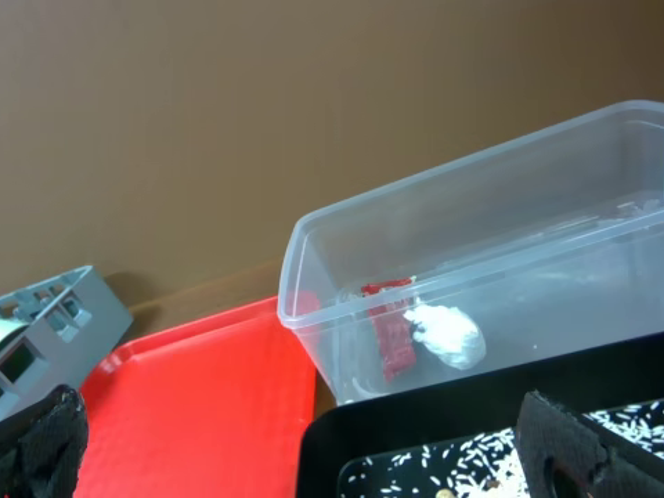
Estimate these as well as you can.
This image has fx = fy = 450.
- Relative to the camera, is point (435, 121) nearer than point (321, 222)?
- no
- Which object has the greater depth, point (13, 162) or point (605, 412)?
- point (13, 162)
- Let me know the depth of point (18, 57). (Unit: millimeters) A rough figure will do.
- 534 mm
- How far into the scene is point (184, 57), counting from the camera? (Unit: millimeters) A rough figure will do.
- 532 mm
